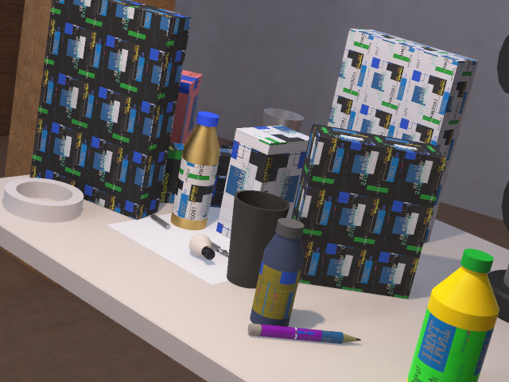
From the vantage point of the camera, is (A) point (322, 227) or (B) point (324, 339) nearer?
(B) point (324, 339)

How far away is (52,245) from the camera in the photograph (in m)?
1.13

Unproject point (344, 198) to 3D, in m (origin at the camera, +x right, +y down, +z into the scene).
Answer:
(0.113, 0.009, 1.137)

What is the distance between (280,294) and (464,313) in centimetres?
21.8

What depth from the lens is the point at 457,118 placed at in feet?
4.44

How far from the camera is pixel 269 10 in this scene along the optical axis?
4.67 metres

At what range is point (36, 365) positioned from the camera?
7.785 ft

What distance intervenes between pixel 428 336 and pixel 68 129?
0.63 metres

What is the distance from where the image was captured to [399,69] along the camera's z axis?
1.36 metres

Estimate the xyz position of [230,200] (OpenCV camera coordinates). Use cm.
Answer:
(-3.4, 1.4, 126.2)

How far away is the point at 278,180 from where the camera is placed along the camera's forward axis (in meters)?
1.24

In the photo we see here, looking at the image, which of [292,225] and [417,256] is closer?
[292,225]

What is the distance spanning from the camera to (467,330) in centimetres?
88.8

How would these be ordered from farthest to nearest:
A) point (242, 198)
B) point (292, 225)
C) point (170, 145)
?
point (170, 145)
point (242, 198)
point (292, 225)

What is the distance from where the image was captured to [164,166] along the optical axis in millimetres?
1287

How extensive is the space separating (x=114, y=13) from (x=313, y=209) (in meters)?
0.38

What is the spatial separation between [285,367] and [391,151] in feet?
1.05
